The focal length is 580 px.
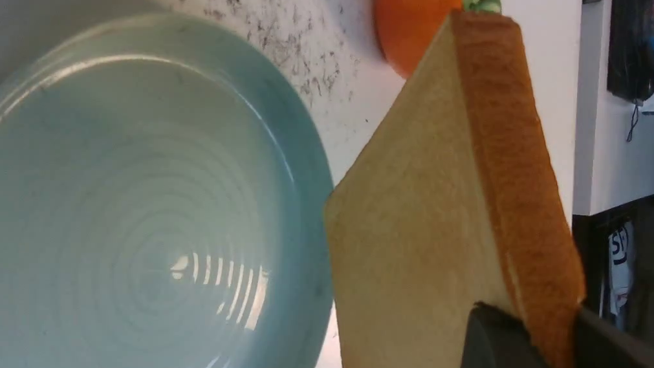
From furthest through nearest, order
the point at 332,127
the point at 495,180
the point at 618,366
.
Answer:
the point at 332,127
the point at 495,180
the point at 618,366

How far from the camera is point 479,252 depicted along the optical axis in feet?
0.415

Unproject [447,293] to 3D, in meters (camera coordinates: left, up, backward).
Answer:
(-0.029, -0.027, -0.143)

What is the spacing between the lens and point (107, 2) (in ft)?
0.677

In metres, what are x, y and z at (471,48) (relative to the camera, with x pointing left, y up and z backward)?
(-0.032, 0.031, -0.135)

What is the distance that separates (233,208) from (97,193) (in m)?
0.071

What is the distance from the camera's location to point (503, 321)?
0.107m

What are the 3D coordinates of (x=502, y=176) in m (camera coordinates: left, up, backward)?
(-0.037, 0.001, -0.125)

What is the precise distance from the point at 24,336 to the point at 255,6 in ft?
0.566

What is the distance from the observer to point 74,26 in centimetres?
19.6

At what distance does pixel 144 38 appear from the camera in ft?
0.706

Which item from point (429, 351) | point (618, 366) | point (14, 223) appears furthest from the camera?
point (14, 223)

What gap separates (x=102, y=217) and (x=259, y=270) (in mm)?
92

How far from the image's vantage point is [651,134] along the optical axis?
4.680 feet

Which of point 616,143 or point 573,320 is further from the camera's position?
point 616,143

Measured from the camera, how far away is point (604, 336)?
0.101 metres

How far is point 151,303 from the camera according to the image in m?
0.224

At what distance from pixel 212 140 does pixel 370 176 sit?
86 millimetres

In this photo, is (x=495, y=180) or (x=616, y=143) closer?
(x=495, y=180)

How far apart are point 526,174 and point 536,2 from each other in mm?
577

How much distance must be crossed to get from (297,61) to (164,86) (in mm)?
95

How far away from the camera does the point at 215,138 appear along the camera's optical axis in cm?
24.9
